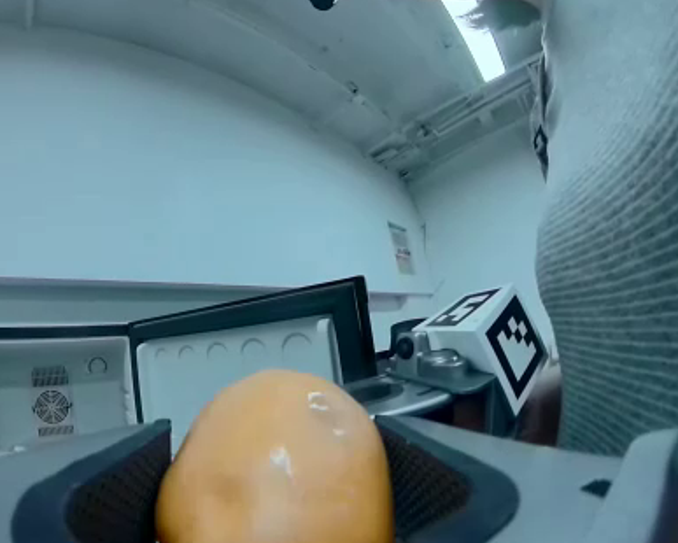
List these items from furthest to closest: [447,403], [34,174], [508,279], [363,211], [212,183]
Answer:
1. [508,279]
2. [363,211]
3. [212,183]
4. [34,174]
5. [447,403]

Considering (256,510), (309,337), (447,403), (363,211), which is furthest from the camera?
(363,211)

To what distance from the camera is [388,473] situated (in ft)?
0.298

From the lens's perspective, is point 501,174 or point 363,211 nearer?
point 363,211

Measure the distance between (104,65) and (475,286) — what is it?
4.242 m

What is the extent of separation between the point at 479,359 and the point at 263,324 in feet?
0.777

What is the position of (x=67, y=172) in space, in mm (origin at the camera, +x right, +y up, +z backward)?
(-1232, 508, -787)

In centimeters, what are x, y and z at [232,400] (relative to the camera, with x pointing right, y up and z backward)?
(-4.0, -5.1, -8.9)

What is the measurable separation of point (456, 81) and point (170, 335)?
12.201 ft

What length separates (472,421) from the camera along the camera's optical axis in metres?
0.146

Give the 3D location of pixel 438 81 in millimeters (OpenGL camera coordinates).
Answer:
(1230, 2141, -2709)

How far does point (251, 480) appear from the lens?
64mm

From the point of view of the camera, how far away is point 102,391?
0.447 metres

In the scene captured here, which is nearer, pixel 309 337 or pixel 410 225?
pixel 309 337

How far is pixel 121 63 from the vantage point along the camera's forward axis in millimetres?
1112

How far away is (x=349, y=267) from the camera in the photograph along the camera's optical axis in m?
2.276

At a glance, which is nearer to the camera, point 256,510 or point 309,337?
point 256,510

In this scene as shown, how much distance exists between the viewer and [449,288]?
3546mm

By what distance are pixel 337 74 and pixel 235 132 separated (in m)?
1.193

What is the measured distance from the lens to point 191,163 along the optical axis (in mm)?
1363

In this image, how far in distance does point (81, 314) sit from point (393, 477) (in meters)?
1.291

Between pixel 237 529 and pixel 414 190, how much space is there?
434.4 cm

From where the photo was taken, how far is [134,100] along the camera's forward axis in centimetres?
114.1
